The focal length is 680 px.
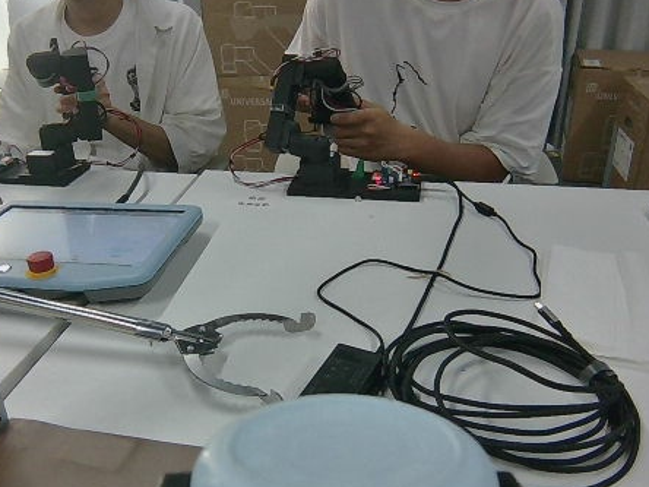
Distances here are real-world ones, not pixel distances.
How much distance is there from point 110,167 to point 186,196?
20.3cm

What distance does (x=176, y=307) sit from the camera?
2.445ft

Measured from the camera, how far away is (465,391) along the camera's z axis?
2.027 ft

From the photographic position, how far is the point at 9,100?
1.441 meters

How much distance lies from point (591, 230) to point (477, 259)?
0.578 feet

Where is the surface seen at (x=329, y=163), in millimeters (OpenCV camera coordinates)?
(7, -121, 1028)

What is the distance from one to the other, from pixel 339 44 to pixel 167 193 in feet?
1.702

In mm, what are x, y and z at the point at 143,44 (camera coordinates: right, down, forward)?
(-371, -409, 1390)

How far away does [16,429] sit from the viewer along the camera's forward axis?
1.508ft

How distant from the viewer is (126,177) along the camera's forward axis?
1094 millimetres

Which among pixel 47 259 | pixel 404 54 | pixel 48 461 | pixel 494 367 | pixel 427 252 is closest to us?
pixel 48 461

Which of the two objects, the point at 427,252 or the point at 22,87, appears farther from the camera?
the point at 22,87

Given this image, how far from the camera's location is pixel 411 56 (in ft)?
4.273

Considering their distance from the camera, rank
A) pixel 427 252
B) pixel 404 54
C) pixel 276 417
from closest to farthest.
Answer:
1. pixel 276 417
2. pixel 427 252
3. pixel 404 54

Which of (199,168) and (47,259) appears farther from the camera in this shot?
(199,168)

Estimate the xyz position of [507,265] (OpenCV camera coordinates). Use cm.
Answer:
(22.0, 2.7, 83.1)

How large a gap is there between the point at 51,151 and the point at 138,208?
0.927 ft

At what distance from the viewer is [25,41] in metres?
1.397

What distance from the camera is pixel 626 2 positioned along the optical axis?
3.019 metres

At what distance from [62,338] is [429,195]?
563mm

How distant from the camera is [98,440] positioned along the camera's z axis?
454 mm

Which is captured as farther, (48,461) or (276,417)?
(48,461)

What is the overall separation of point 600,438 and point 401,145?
2.380 feet
